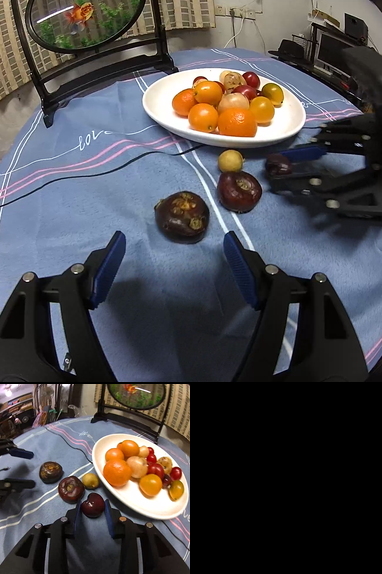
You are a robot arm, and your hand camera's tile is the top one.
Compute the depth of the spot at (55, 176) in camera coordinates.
19.1 centimeters.
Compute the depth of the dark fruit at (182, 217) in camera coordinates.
13.6 centimeters.
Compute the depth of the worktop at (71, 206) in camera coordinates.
16.6 centimeters.
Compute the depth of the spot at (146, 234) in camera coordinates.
14.8 centimeters.
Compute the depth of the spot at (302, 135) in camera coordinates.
21.9 centimeters.
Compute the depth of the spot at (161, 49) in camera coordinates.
36.5 centimeters.
